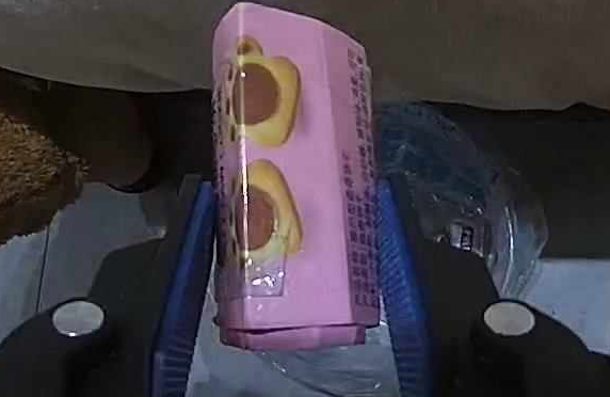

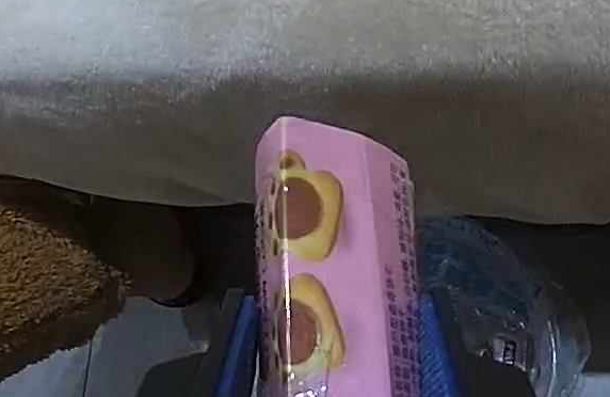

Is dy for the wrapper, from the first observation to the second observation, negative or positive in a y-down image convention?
positive
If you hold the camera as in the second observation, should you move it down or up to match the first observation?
down
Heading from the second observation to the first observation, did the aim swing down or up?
down
